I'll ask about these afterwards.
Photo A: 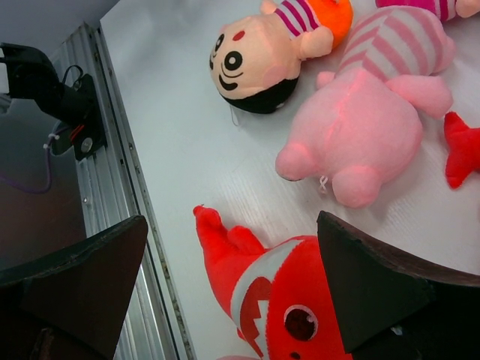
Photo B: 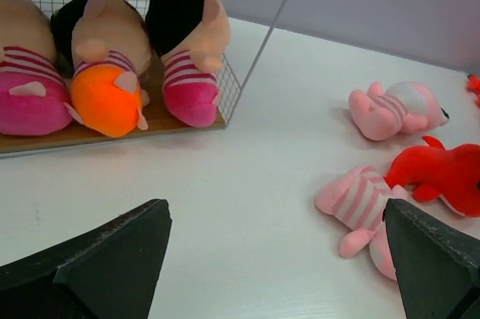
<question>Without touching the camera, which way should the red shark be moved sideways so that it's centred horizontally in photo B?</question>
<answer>Left.</answer>
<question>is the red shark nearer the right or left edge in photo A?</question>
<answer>Right.</answer>
